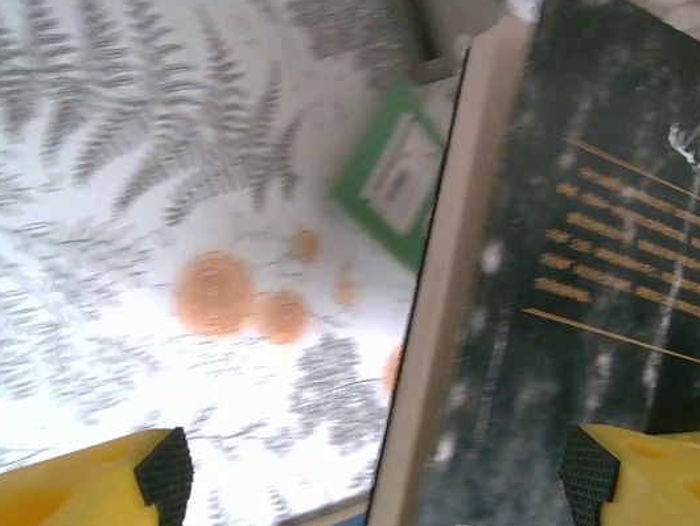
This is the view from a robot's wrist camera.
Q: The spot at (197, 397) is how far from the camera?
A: 238 mm or so.
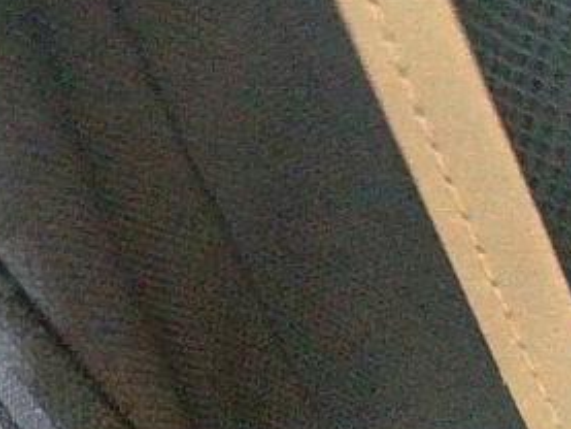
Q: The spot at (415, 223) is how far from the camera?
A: 94 mm or so.
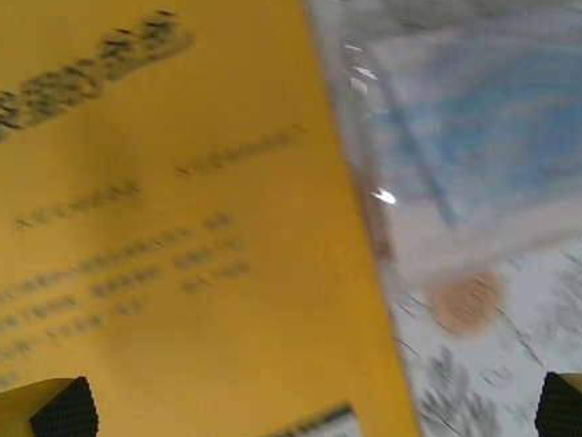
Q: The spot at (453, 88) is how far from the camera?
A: 165 mm or so.
